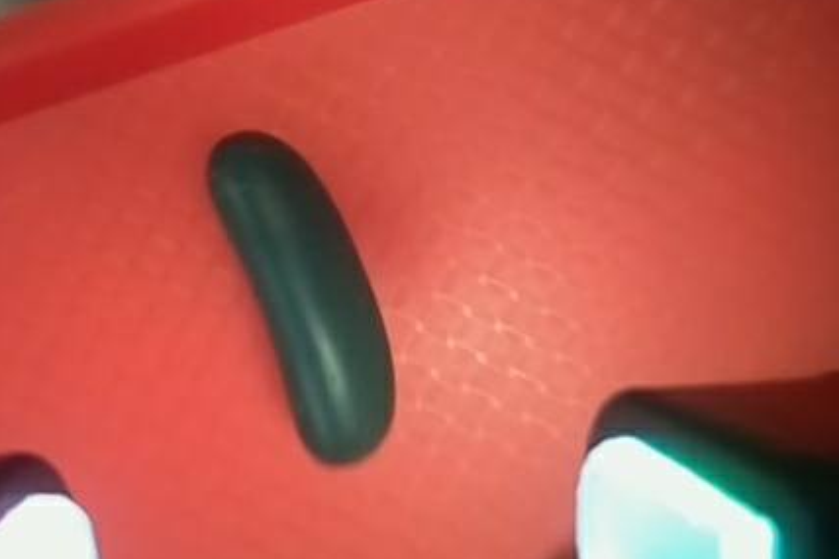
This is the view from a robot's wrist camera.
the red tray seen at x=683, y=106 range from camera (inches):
6.6
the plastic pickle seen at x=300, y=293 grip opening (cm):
2.4
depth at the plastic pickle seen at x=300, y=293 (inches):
5.6
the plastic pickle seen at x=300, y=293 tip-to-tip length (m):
0.079
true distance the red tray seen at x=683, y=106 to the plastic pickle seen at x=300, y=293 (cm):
11.3
